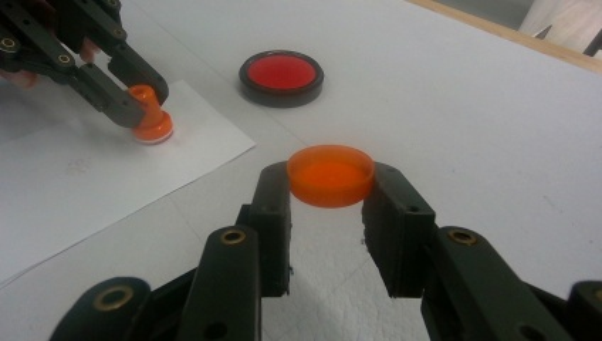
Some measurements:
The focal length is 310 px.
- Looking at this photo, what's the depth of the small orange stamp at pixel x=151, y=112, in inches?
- ~8 in.
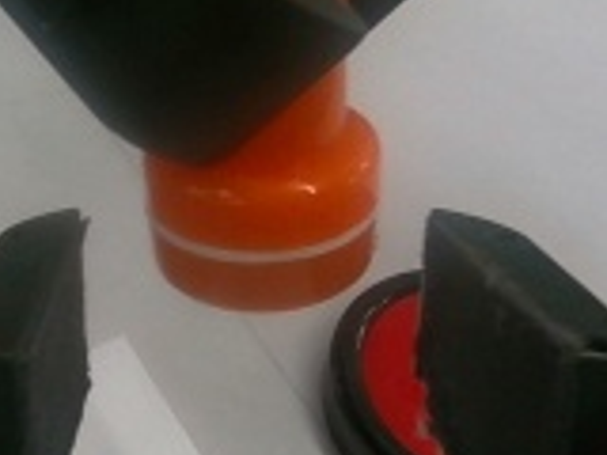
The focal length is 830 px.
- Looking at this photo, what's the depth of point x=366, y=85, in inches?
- ~11 in.
